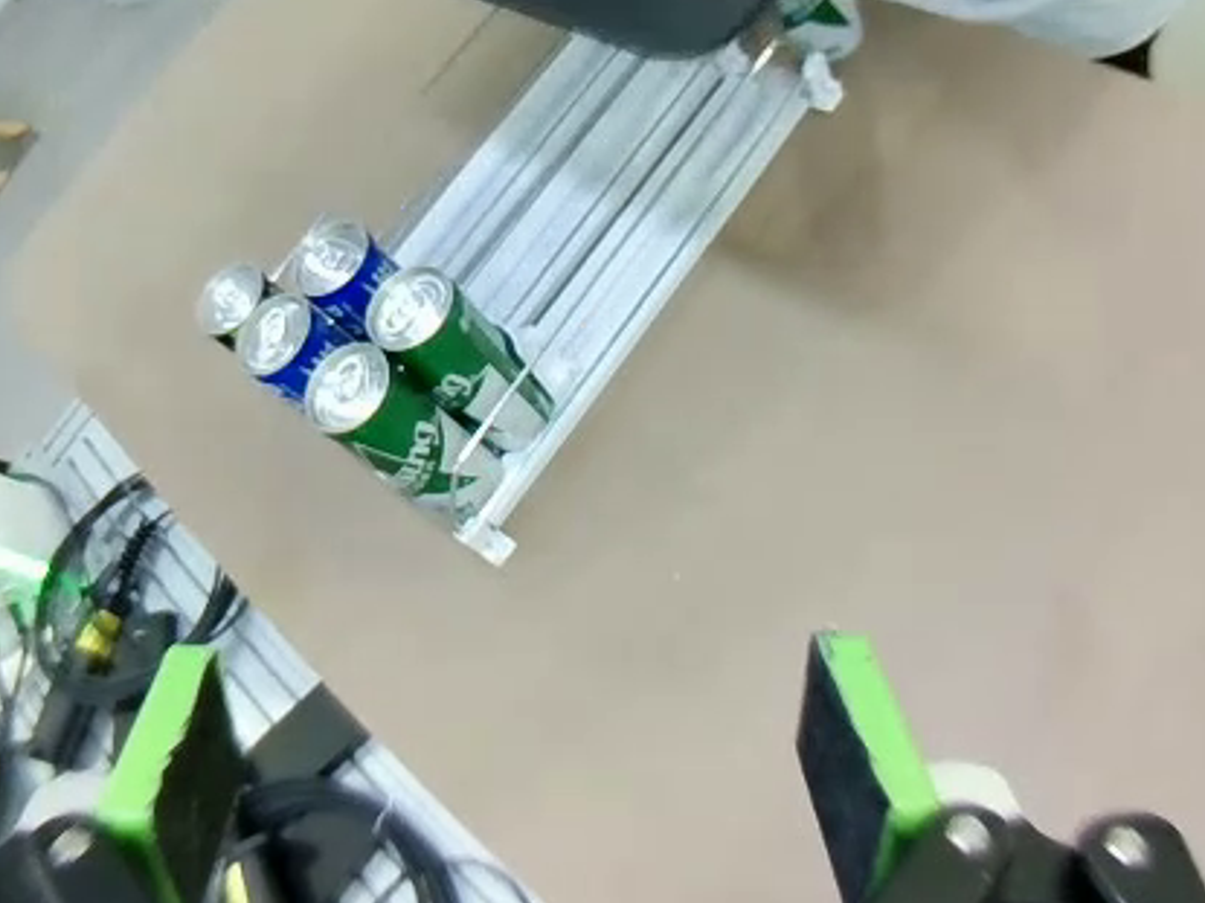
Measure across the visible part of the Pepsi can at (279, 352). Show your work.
Physical size ≈ 4.8 cm
Edges: (261, 378), (312, 308)
Size in the image = √((312 − 261)² + (378 − 308)²) = 87 px
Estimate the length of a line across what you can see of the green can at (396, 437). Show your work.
Physical size ≈ 4.6 cm
Edges: (372, 464), (431, 400)
Size in the image = √((431 − 372)² + (464 − 400)²) = 87 px
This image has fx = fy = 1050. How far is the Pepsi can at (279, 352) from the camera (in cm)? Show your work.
Distance from the camera = focal length × physical size / size in the image = 1050 × 4.8 / 87 = 57.9 cm
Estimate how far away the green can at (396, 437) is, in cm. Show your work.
Distance from the camera = focal length × physical size / size in the image = 1050 × 4.6 / 87 = 55.5 cm
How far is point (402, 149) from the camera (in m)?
0.835
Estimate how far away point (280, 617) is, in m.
0.655
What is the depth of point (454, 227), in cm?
75.4
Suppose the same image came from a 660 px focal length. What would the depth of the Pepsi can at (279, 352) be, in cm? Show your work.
Distance from the camera = focal length × physical size / size in the image = 660 × 4.8 / 87 = 36.4 cm
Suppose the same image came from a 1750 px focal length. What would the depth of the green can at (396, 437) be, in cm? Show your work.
Distance from the camera = focal length × physical size / size in the image = 1750 × 4.6 / 87 = 92.5 cm
